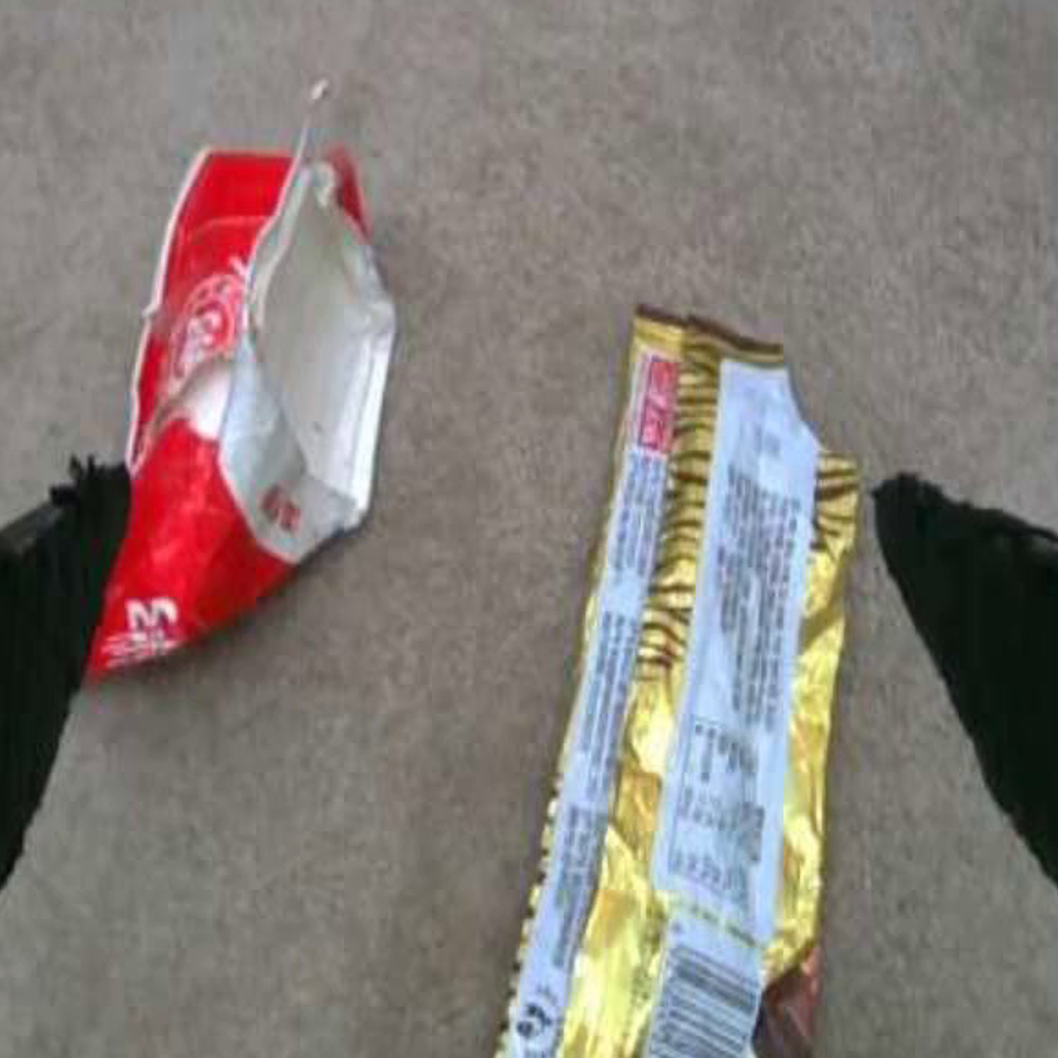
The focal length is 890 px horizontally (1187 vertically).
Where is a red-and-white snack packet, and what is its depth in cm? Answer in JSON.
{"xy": [269, 313], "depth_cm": 25.7}
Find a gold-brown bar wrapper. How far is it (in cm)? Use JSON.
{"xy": [617, 967], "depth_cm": 22.1}
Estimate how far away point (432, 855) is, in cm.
25.0
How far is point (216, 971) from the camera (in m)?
0.243
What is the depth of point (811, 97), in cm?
35.4
